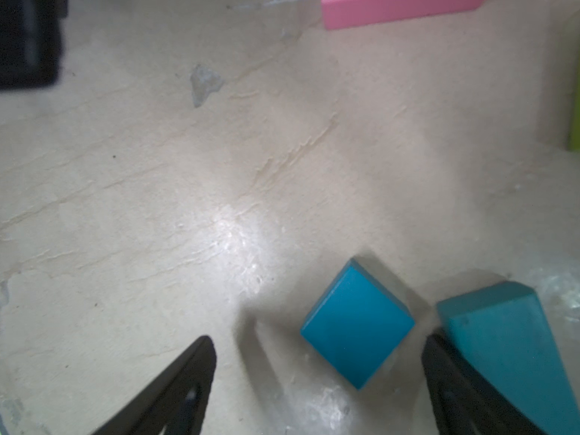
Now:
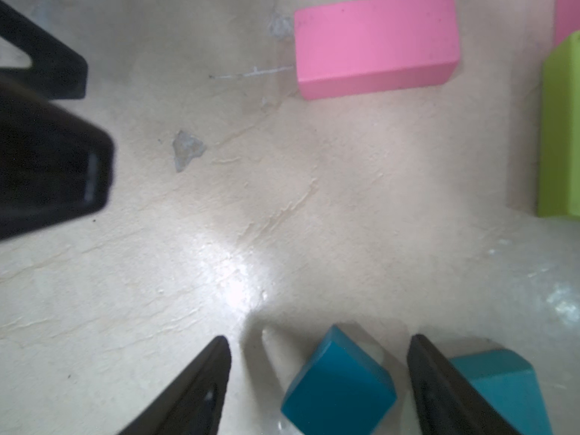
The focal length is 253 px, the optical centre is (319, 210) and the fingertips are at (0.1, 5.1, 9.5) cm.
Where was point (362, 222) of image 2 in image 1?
[383, 157]
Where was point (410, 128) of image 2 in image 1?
[437, 58]
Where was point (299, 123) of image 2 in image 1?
[320, 55]
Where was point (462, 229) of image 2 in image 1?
[487, 164]
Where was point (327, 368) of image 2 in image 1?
[346, 296]
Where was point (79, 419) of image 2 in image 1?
[106, 343]
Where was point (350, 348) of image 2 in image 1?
[367, 280]
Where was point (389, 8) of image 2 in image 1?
out of view
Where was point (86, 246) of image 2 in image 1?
[107, 182]
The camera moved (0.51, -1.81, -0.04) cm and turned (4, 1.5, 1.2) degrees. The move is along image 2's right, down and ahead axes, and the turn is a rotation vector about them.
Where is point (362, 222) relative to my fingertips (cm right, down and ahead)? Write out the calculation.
In image 1: (383, 157)
Lens distortion: small, but non-square pixels can throw off triangulation
Depth ≈ 10.5 cm
Right of the camera = (x - centre x) · depth / focal length = (362 - 319) · 10.5 / 253 = 1.8 cm
Down from the camera = (y - centre y) · depth / focal length = (222 - 210) · 10.5 / 253 = 0.5 cm
From the fingertips = (right, down, depth) - fingertips = (1.8, 0.5, 10.5) - (0.1, 5.1, 9.5) = (1.7, -4.6, 1.0) cm
Would the fingertips close on that exact spot? no
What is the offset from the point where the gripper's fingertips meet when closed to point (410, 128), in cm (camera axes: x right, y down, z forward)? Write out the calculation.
In image 1: (437, 58)
Lens distortion: small
With the camera's turn undone = (437, 58) rotated by (-4, -1.5, -1.2) degrees = (422, 80)
Parallax in y = 80 - 128 = -48 px
Pixels from centre = 80 - 210 = -130 px
Depth = (focal length · move down - pixels from centre · move ahead) / parallax = (253 · (-1.81) - (-130) · (-0.04)) / (-48) = (-457.93 - 5.2) / (-48) = -463.13 / (-48) = 9.6 cm
Right of the camera ≈ 3.5 cm
Down from the camera ≈ -2.9 cm
From the fingertips = (right, down, depth) - fingertips = (3.5, -2.9, 9.6) - (0.1, 5.1, 9.5) = (3.4, -8.0, 0.1) cm
Would the fingertips close on that exact spot? no
